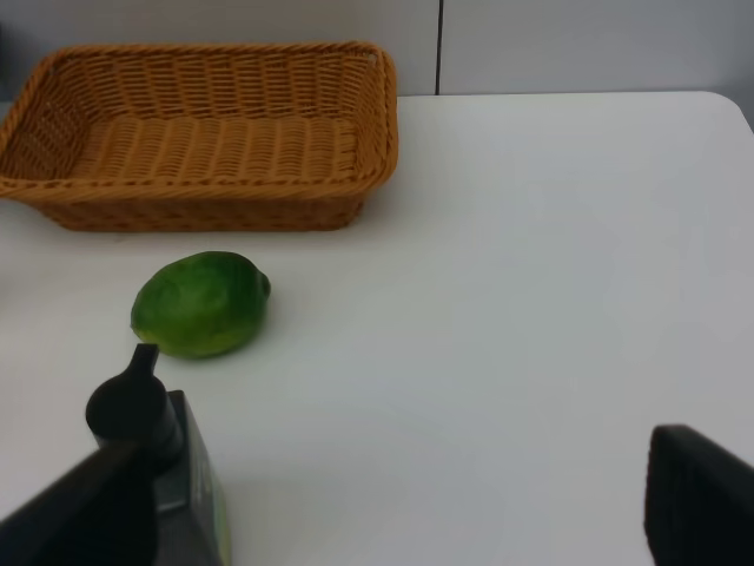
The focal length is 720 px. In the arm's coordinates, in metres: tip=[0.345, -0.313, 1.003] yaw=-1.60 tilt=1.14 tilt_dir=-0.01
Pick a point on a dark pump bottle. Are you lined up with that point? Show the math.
Dark pump bottle: pixel (176, 472)
Where the gripper would land if lowered straight down: below the image
Gap right in the image ~ -0.086 m
Gap up in the image ~ 0.087 m
Image right, in the arm's axes = (cos(yaw), sin(yaw)) = (cos(-1.60), sin(-1.60)) = (-0.029, -1.000)
Image up, in the arm's axes = (-sin(yaw), cos(yaw)) = (1.000, -0.029)
Move = gap right * image right + gap up * image up = -0.086 * (-0.029, -1.000) + 0.087 * (1.000, -0.029) = (0.089, 0.083) m
New position = tip + move = (0.345, -0.313) + (0.089, 0.083) = (0.434, -0.230) m
Distance to move = sqrt(0.089**2 + 0.083**2) = 0.122 m
Lined up (within 0.02 m)? 0.122 >= 0.02, so no
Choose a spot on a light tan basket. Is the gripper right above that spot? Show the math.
Light tan basket: pixel (202, 211)
Where the gripper would land if lowered straight down: below the image
Gap right in the image ~ -0.128 m
Gap up in the image ~ 0.339 m
Image right, in the arm's axes = (cos(yaw), sin(yaw)) = (cos(-1.60), sin(-1.60)) = (-0.029, -1.000)
Image up, in the arm's axes = (-sin(yaw), cos(yaw)) = (1.000, -0.029)
Move = gap right * image right + gap up * image up = -0.128 * (-0.029, -1.000) + 0.339 * (1.000, -0.029) = (0.343, 0.118) m
New position = tip + move = (0.345, -0.313) + (0.343, 0.118) = (0.688, -0.195) m
Distance to move = sqrt(0.343**2 + 0.118**2) = 0.363 m
Lined up (within 0.02 m)? 0.363 >= 0.02, so no
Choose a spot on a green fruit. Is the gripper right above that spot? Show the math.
Green fruit: pixel (202, 304)
Where the gripper would land if lowered straight down: below the image
Gap right in the image ~ -0.109 m
Gap up in the image ~ 0.234 m
Image right, in the arm's axes = (cos(yaw), sin(yaw)) = (cos(-1.60), sin(-1.60)) = (-0.029, -1.000)
Image up, in the arm's axes = (-sin(yaw), cos(yaw)) = (1.000, -0.029)
Move = gap right * image right + gap up * image up = -0.109 * (-0.029, -1.000) + 0.234 * (1.000, -0.029) = (0.237, 0.102) m
New position = tip + move = (0.345, -0.313) + (0.237, 0.102) = (0.582, -0.211) m
Distance to move = sqrt(0.237**2 + 0.102**2) = 0.258 m
Lined up (within 0.02 m)? 0.258 >= 0.02, so no
